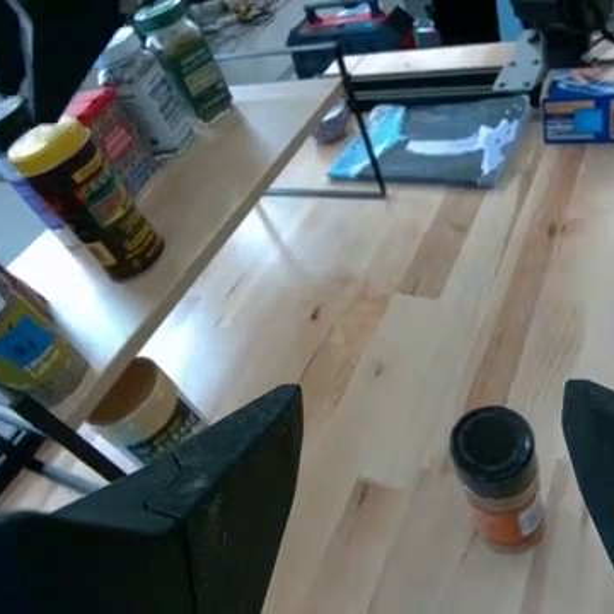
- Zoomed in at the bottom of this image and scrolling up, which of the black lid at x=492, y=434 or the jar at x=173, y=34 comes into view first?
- the black lid
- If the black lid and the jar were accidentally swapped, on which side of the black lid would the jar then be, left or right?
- right
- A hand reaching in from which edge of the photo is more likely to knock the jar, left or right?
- left
